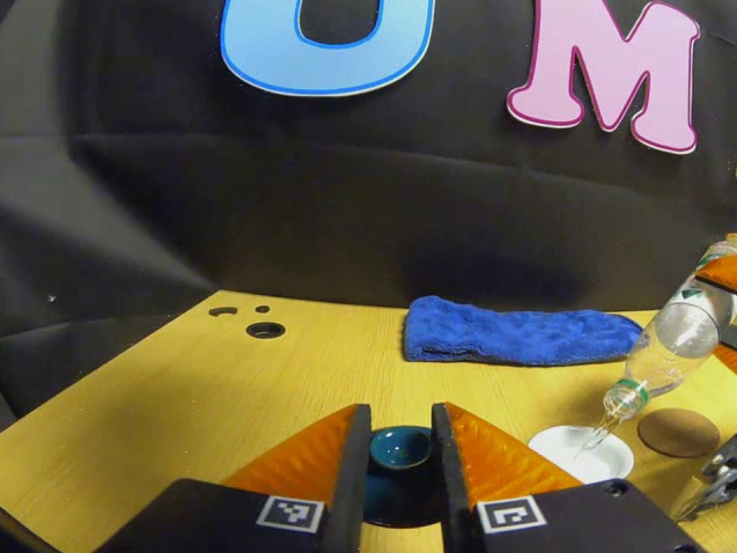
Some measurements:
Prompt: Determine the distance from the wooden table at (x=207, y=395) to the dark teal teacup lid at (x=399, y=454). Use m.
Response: 0.290 m

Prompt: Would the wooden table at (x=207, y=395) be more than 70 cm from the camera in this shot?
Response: no

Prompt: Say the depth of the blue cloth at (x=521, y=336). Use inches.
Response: 19.6 in

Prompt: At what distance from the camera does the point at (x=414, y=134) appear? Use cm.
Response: 45.1 cm

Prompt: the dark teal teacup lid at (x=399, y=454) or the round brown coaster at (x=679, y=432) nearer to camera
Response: the dark teal teacup lid

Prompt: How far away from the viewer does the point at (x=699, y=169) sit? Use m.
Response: 0.425 m

